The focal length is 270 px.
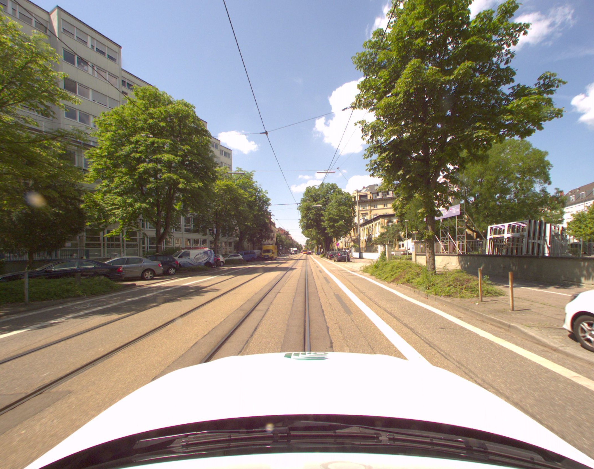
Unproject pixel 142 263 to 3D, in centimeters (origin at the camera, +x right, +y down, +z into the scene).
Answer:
(-919, 172, 1634)

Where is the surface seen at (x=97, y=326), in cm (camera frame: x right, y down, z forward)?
(-419, 193, 573)

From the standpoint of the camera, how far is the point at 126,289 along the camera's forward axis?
12668mm

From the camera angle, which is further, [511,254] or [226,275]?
[226,275]

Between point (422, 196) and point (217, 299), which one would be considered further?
point (422, 196)

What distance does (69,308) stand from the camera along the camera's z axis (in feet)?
26.9

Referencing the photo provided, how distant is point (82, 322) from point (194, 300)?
3.01 meters

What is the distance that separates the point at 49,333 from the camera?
5414mm

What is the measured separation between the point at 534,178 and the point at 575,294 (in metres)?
33.4

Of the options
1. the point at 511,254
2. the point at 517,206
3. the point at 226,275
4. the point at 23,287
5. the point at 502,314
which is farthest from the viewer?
the point at 517,206

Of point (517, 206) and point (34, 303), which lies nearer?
point (34, 303)

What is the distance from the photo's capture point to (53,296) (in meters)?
9.86

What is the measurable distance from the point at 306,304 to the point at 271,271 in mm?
13087

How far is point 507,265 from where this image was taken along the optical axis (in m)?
11.8

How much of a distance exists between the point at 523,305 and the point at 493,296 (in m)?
1.25

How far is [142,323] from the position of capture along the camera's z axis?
595 centimetres

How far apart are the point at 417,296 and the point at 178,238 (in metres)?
42.9

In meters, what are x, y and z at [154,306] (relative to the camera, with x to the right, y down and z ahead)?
(-4.16, 2.09, 7.95)

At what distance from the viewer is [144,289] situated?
12.2 meters

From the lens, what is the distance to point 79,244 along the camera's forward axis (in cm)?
2516

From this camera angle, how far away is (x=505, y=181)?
27434 millimetres

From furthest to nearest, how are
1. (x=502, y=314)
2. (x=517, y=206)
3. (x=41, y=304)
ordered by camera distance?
(x=517, y=206)
(x=41, y=304)
(x=502, y=314)

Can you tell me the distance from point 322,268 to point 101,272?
1575 cm
